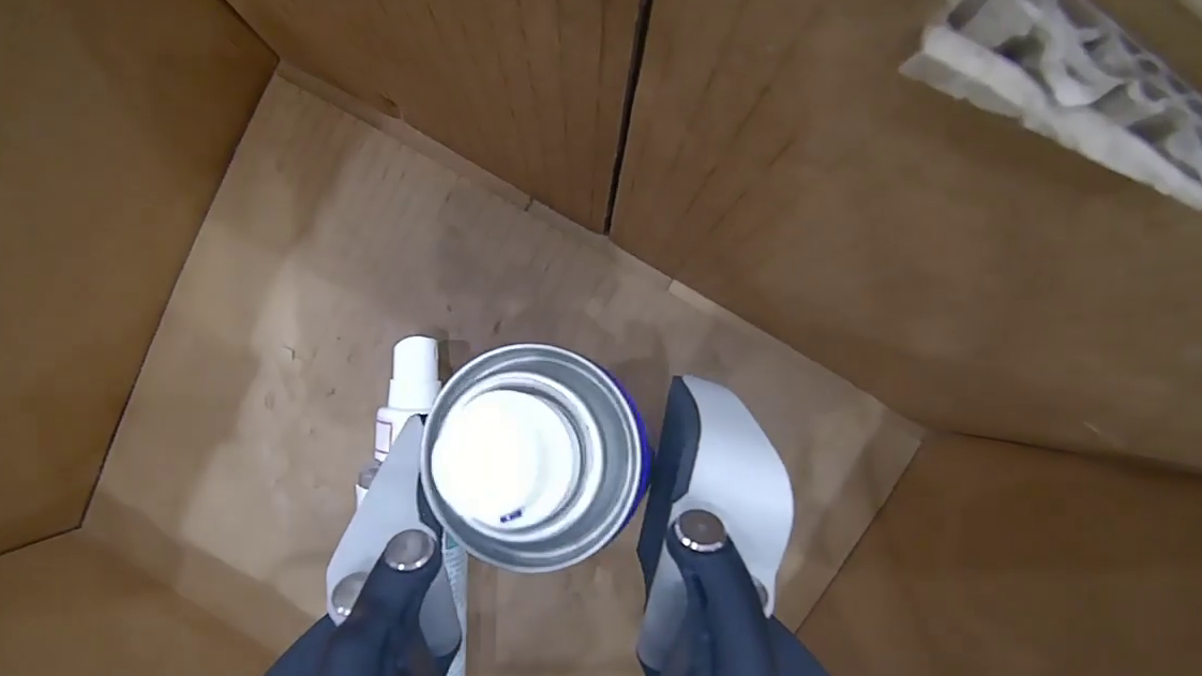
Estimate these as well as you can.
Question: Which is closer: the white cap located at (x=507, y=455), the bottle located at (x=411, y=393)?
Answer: the white cap

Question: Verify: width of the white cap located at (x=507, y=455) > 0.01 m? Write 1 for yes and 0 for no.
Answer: 1

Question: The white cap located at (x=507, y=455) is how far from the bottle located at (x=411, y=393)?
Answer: 0.099 m

